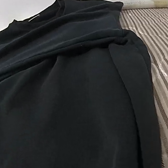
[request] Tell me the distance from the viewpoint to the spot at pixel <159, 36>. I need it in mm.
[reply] 283 mm
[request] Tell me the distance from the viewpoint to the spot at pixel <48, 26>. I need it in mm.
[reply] 354 mm
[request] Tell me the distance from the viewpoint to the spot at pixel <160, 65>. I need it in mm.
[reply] 204 mm
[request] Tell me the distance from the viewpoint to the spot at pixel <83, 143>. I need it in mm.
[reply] 137 mm
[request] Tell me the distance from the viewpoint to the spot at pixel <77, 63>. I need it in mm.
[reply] 238 mm
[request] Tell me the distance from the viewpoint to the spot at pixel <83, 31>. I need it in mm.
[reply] 300 mm
